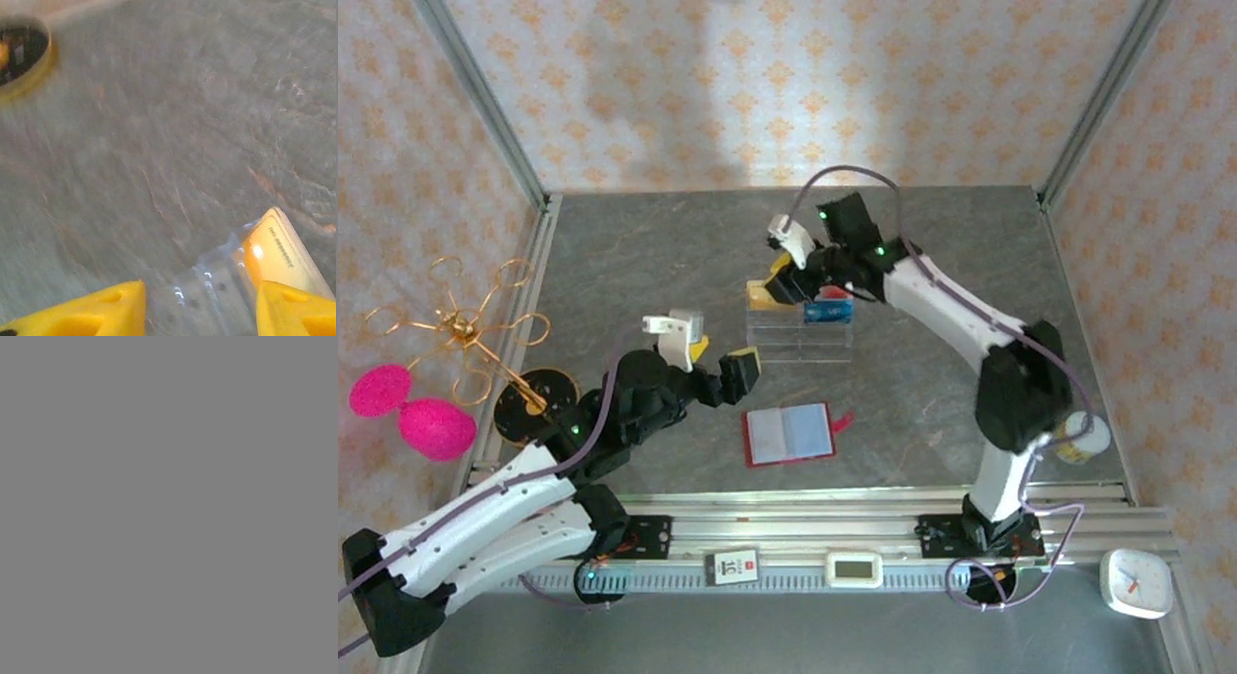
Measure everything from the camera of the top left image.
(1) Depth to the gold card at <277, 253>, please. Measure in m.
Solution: 0.179
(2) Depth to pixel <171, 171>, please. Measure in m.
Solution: 0.343
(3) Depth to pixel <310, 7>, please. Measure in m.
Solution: 0.426
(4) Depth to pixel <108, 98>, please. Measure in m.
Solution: 0.413
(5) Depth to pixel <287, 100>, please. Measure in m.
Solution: 0.358
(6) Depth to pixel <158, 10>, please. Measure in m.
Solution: 0.482
